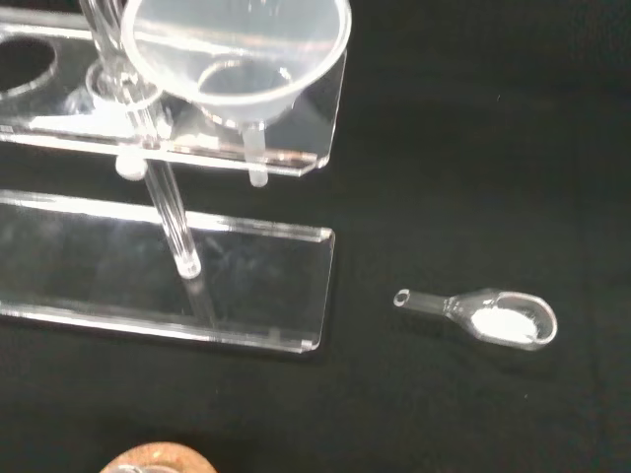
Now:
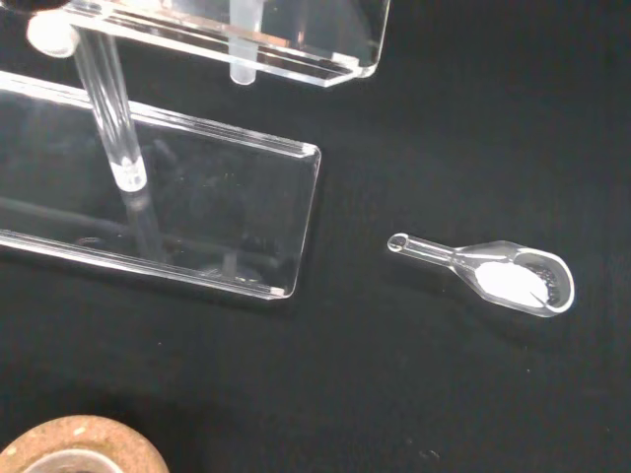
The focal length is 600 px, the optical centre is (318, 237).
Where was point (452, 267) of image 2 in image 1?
[448, 314]
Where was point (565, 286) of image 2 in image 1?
[547, 321]
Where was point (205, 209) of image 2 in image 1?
[247, 286]
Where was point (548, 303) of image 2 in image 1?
[536, 338]
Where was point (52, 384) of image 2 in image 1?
[136, 428]
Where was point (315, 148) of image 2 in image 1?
[330, 231]
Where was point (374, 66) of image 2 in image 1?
[326, 157]
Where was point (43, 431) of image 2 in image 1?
[130, 455]
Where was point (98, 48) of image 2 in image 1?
[160, 173]
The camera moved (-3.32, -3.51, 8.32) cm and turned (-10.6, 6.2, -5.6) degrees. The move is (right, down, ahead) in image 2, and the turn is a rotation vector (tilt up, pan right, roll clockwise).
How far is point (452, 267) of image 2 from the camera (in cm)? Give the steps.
Match in image 1: (448, 314)
Lens distortion: small
Without the rotation = (448, 314) rotated by (10.6, -6.2, 5.6) degrees = (378, 211)
Parallax in x = 378 - 452 = -74 px
Pixels from centre = 378 - 318 = 60 px
Depth = (focal length * move right - pixels from centre * move ahead) / parallax = (600 * (-3.32) - 60 * 8.32) / (-74) = (-1992 - 499.2) / (-74) = -2491.2 / (-74) = 33.7 cm
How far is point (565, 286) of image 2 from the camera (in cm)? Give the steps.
Match in image 1: (547, 321)
Lens distortion: small
Without the rotation = (547, 321) rotated by (10.6, -6.2, 5.6) degrees = (470, 226)
Parallax in x = 470 - 565 = -95 px
Pixels from centre = 470 - 318 = 152 px
Depth = (focal length * move right - pixels from centre * move ahead) / parallax = (600 * (-3.32) - 152 * 8.32) / (-95) = (-1992 - 1264.64) / (-95) = -3256.64 / (-95) = 34.3 cm
